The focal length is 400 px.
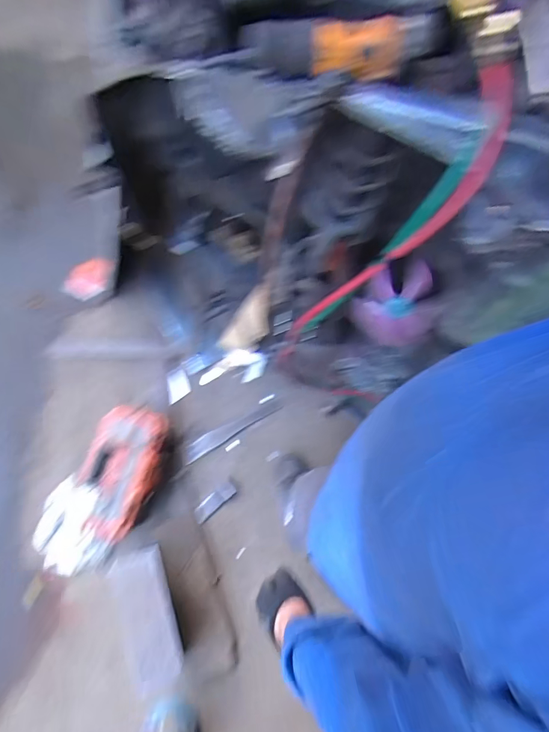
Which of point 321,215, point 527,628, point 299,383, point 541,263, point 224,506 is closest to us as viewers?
point 527,628

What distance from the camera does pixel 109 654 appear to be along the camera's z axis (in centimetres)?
128.0

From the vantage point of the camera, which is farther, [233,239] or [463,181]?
[233,239]

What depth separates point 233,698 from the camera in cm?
118.9

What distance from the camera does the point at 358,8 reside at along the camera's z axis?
0.815 m

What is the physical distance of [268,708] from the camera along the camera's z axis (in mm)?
1202

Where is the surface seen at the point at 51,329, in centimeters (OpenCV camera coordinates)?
(-86.0, -14.0, 154.6)

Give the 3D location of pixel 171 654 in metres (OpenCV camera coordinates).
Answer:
(-0.275, 0.773, 1.037)

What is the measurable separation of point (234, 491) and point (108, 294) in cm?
93.6

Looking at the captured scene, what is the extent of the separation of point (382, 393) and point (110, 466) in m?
0.995

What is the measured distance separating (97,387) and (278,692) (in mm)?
1218

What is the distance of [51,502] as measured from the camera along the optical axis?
137.3 centimetres

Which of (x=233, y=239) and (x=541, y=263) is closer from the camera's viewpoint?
(x=541, y=263)

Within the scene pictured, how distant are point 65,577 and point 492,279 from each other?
1.518 meters

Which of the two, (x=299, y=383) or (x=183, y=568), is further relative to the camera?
(x=299, y=383)

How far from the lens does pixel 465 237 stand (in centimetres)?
76.7

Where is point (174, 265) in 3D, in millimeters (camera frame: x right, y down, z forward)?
(-391, -391, 1577)

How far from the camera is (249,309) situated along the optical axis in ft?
4.783

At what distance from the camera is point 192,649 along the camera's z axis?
3.894 ft

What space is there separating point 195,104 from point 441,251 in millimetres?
792

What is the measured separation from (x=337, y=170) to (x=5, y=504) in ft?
5.020

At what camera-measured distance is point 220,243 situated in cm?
153.2

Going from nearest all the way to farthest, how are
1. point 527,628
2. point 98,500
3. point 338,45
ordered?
1. point 527,628
2. point 338,45
3. point 98,500
